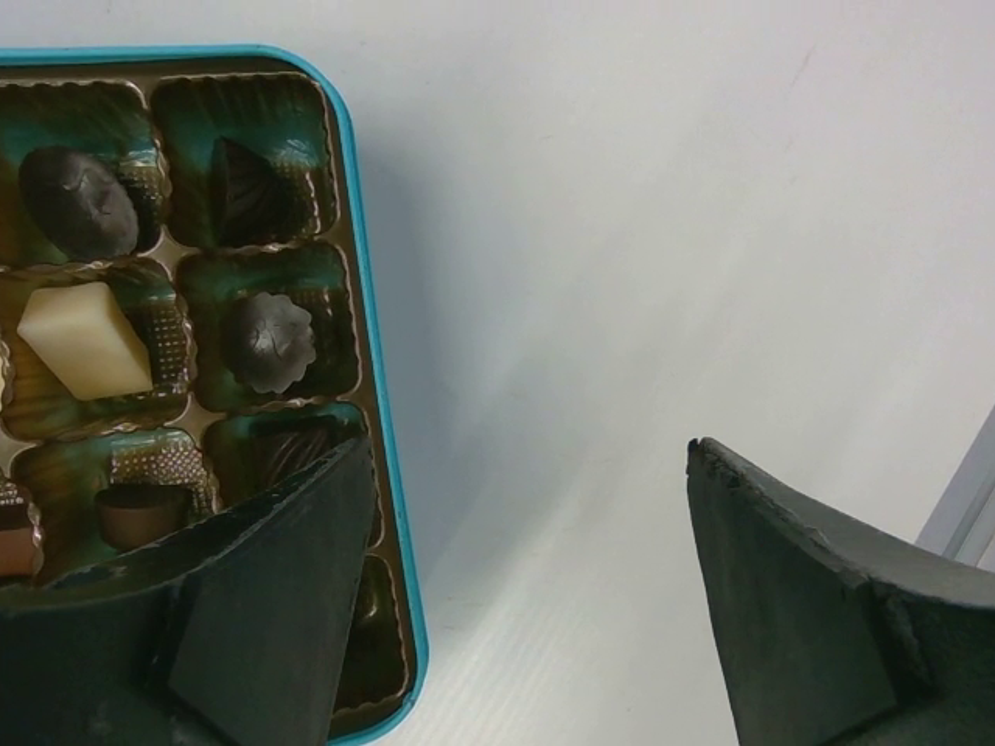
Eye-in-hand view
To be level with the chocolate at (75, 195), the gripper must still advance 0.06m.
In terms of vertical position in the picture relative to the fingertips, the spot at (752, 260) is further up.
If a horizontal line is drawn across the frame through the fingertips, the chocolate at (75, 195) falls above it.
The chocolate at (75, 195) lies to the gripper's left.
